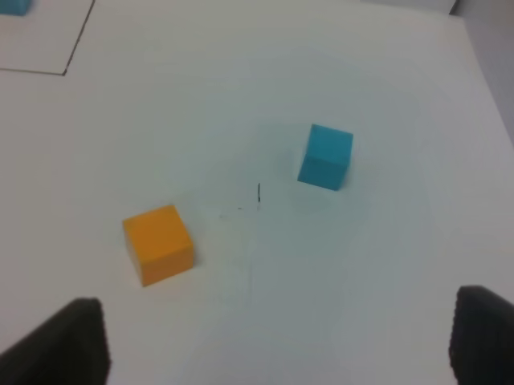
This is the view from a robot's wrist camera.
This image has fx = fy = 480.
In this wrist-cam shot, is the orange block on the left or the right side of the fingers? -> left
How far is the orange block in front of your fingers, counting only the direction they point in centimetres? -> 21.8 cm
